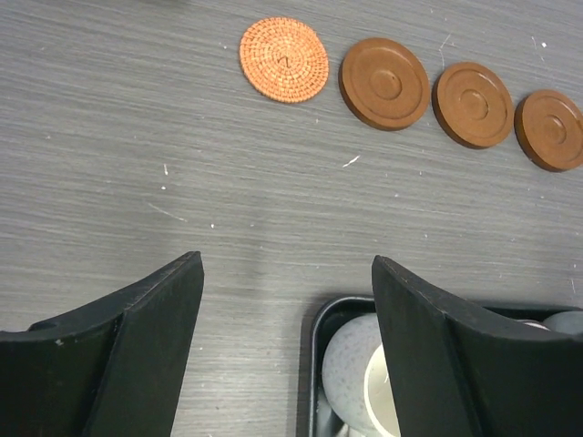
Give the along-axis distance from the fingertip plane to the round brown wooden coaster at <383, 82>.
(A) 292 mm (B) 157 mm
(A) 292 mm
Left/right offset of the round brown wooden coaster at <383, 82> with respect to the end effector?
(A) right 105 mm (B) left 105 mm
(A) right 105 mm
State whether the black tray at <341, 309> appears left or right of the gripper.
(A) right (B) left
(A) right
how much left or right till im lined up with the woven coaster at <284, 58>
left 6 mm
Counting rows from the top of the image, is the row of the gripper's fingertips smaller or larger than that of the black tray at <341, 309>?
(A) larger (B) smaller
(B) smaller
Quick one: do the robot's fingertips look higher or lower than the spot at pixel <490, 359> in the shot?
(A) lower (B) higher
(B) higher
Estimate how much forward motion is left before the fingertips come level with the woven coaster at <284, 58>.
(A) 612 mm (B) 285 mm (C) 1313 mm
(B) 285 mm
